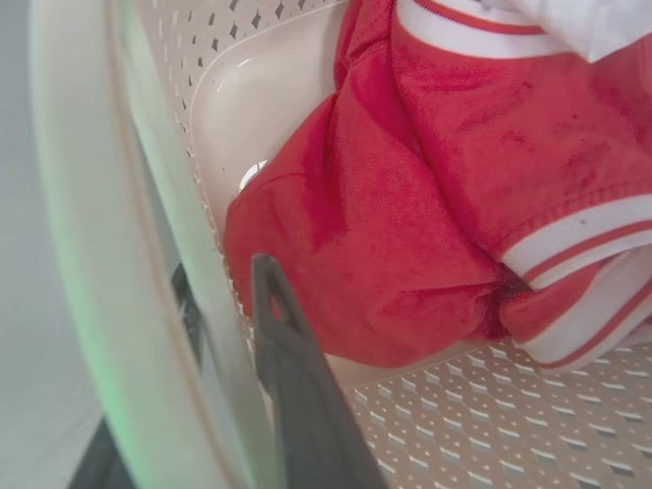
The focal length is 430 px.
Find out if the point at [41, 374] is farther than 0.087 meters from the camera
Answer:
Yes.
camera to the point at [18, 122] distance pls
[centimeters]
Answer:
18.9 centimeters.
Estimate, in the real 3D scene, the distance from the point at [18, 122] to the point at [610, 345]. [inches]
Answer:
11.7 inches.
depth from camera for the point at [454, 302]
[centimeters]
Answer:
21.7 centimeters.
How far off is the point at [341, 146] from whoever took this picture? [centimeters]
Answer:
21.7 centimeters.
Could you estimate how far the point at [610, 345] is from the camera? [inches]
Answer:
8.4 inches.
